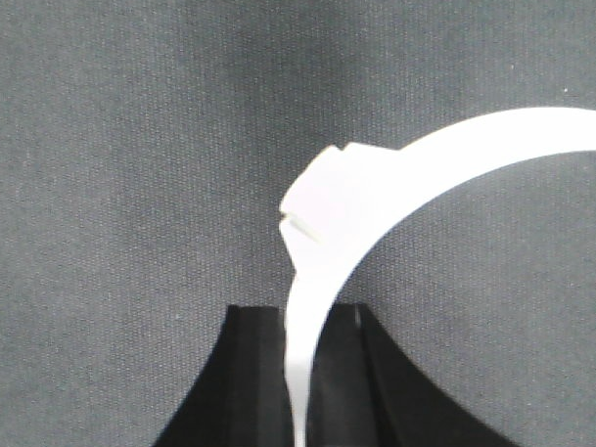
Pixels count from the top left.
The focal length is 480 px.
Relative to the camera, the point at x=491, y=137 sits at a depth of 10.7 cm.
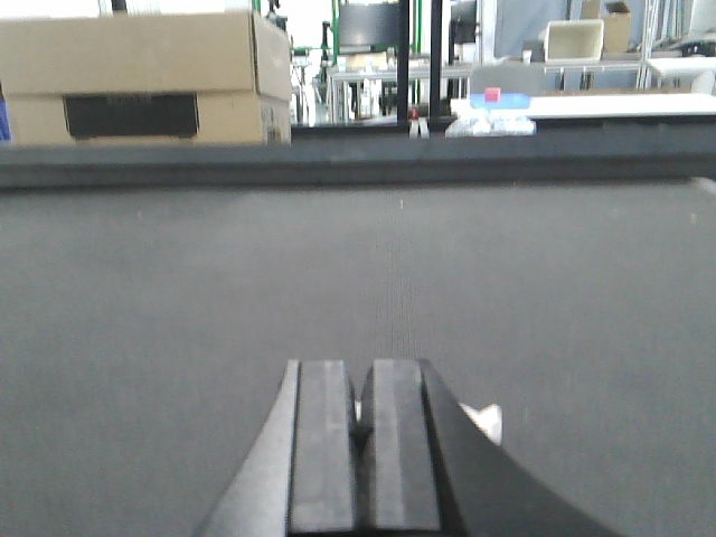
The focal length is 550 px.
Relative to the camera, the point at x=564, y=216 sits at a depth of 78.0 cm.
